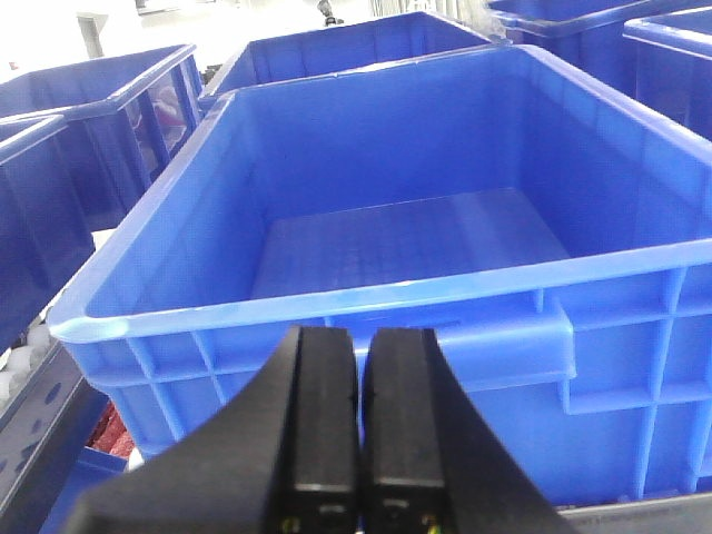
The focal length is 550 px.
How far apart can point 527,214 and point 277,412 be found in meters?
0.522

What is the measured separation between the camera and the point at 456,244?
1.779ft

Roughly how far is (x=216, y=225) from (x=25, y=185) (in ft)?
0.725

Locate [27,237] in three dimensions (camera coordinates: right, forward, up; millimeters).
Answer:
(-302, 527, 4)

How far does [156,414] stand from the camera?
25.7 centimetres

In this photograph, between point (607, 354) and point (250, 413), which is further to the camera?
point (607, 354)

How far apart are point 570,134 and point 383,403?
15.81 inches

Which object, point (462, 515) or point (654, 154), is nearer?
point (462, 515)

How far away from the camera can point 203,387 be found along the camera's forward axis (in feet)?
0.812

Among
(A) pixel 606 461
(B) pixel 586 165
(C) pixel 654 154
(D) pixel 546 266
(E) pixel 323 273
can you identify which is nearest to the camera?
(D) pixel 546 266

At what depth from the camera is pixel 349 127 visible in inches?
23.63

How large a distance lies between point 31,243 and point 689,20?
0.744 meters

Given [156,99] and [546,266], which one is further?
[156,99]

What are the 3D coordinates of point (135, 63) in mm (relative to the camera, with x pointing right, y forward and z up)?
(-333, 880, 282)

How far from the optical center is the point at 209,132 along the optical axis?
0.468 metres

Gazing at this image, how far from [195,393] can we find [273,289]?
27.7cm

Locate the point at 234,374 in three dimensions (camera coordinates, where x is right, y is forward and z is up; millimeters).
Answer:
(-48, 241, -58)

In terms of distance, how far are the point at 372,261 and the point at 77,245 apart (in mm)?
335

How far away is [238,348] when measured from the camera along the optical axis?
0.235m

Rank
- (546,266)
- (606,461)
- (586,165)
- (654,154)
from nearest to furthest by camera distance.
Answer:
(546,266) → (606,461) → (654,154) → (586,165)

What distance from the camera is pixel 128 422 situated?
0.264m

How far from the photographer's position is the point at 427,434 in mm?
86

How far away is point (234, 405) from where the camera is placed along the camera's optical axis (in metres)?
0.087
